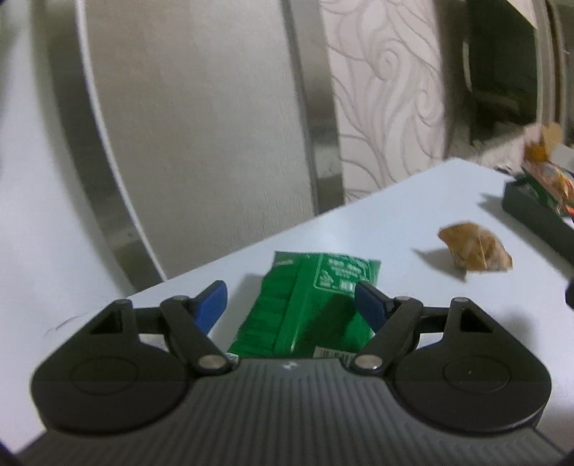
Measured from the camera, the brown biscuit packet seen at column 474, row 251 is 21.0 centimeters away.
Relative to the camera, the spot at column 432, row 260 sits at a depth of 25.3 centimeters.
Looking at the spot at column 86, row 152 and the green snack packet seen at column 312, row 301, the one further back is the spot at column 86, row 152.
